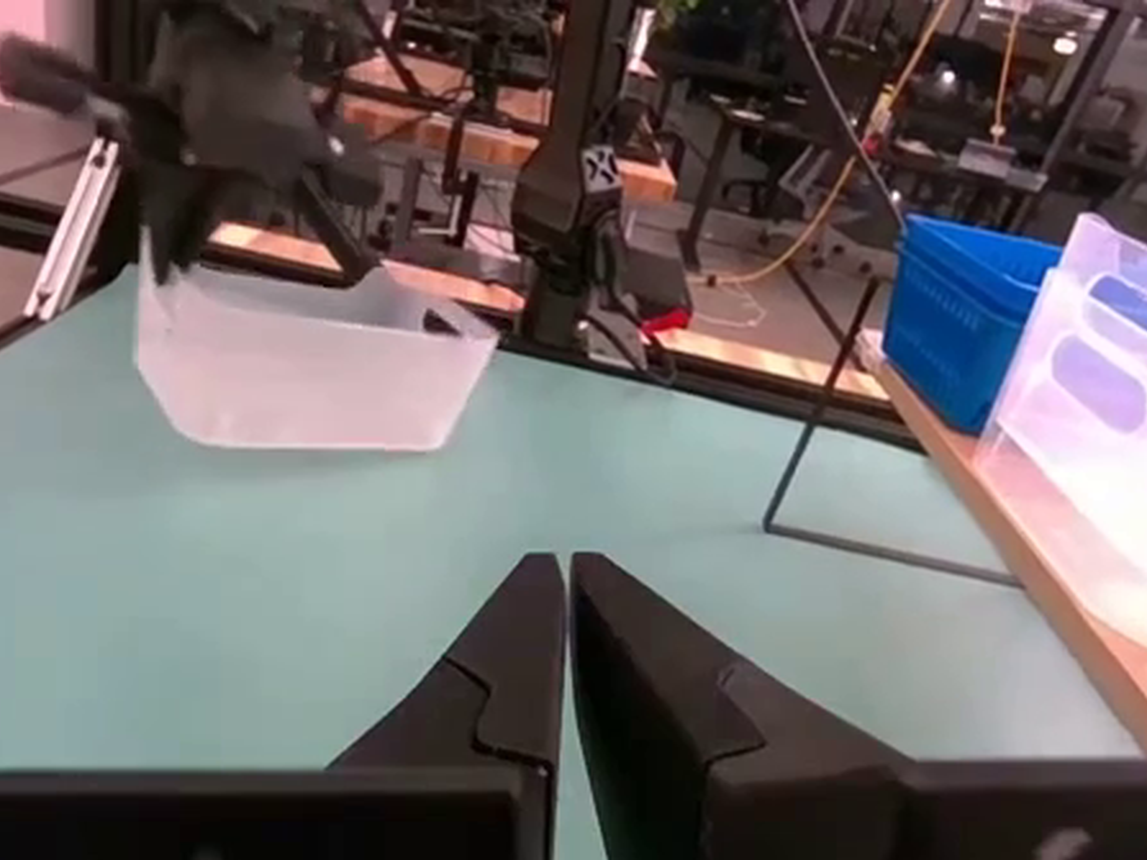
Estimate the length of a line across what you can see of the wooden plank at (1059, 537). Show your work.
Real size ≈ 3.1 cm
Edges: (1014, 574), (1084, 517)
Size in the image = sqrt((1084 - 1014)^2 + (574 - 517)^2) = 90 px
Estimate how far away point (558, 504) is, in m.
0.527
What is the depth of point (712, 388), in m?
0.724
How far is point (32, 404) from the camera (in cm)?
50.5
